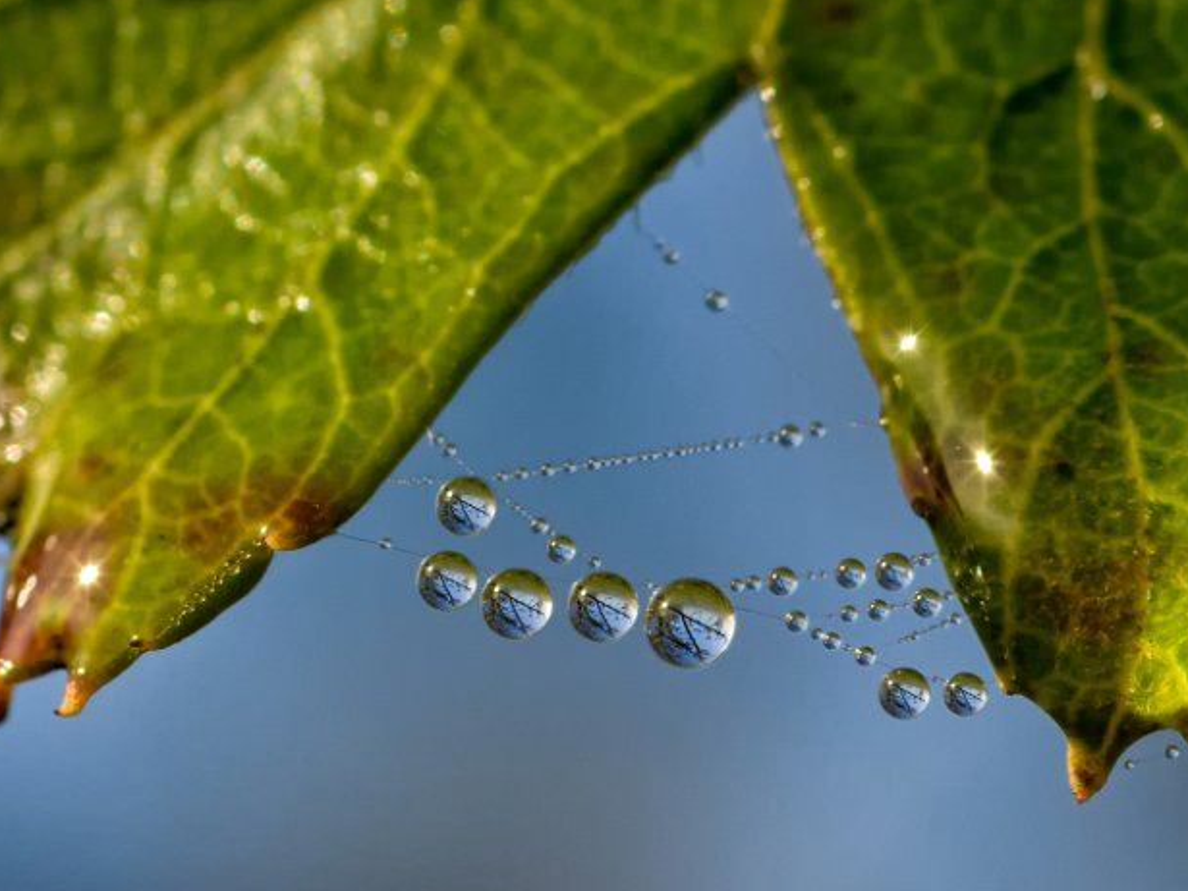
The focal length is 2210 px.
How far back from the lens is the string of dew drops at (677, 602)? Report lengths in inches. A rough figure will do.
Roughly 3 inches
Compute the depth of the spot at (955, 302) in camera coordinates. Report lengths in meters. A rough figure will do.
Roughly 0.05 meters
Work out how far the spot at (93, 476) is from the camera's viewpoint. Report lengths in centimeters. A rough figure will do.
Roughly 5 centimeters
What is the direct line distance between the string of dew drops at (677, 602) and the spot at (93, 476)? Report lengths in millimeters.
Roughly 35 millimeters
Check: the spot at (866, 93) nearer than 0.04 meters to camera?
No
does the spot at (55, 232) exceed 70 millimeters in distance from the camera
No
